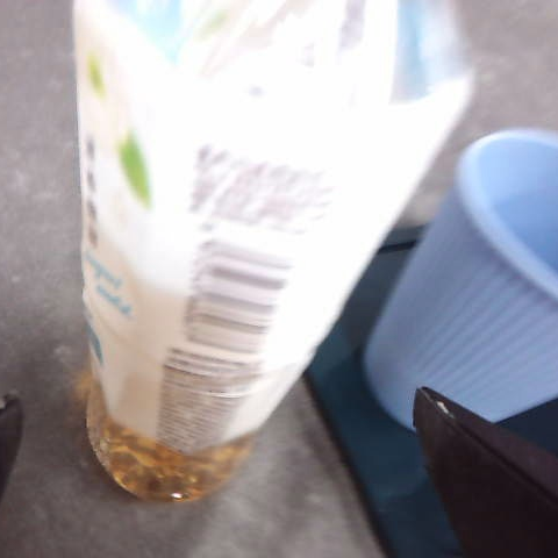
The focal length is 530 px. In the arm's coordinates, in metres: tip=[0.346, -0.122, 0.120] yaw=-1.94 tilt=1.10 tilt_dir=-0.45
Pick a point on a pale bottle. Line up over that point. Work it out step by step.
Pale bottle: at (223, 257)
Going straight down, the gripper lands at: (224, 406)
Gap right in the picture ≈ -0.007 m
Gap up in the picture ≈ -0.001 m
Picture right, in the arm's axes = (cos(yaw), sin(yaw)) = (cos(-1.94), sin(-1.94)) = (-0.361, -0.933)
Picture up, in the arm's axes = (-sin(yaw), cos(yaw)) = (0.933, -0.361)
Move = gap right × picture right + gap up × picture up = -0.007 × (-0.361, -0.933) + (-0.001) × (0.933, -0.361) = (0.002, 0.007) m
Target = tip + move = (0.346, -0.122) + (0.002, 0.007) = (0.348, -0.115) m
Length of the move = √(0.002² + 0.007²) = 0.007 m
Already lined up (within 0.02 m)? 0.007 < 0.02, so yes
